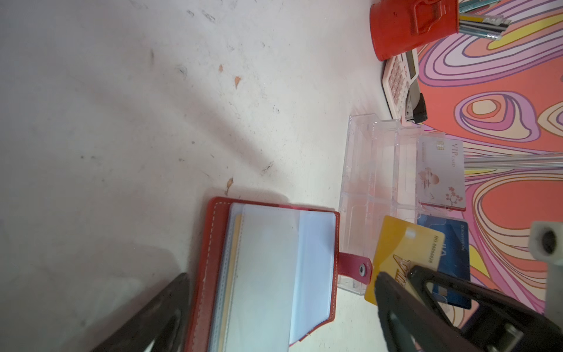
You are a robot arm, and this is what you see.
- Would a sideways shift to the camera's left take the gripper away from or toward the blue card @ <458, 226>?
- Away from.
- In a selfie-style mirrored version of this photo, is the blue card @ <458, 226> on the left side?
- Yes.
